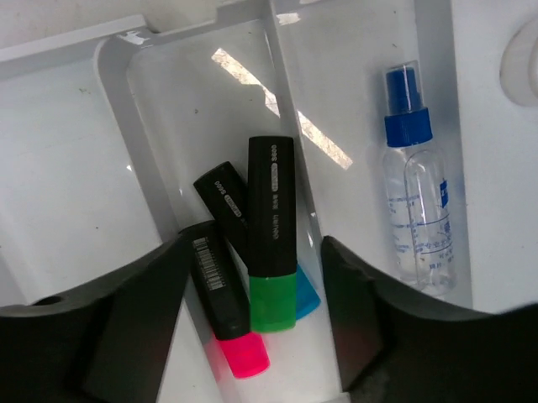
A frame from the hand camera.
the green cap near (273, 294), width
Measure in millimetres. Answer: roughly 25 millimetres
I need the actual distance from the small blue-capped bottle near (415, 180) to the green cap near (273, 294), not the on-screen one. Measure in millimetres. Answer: roughly 97 millimetres
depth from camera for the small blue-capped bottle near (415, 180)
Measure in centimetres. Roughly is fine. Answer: roughly 18 centimetres
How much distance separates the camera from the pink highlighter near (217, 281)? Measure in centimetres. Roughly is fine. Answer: roughly 19 centimetres
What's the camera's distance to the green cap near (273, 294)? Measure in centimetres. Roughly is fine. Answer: roughly 18 centimetres
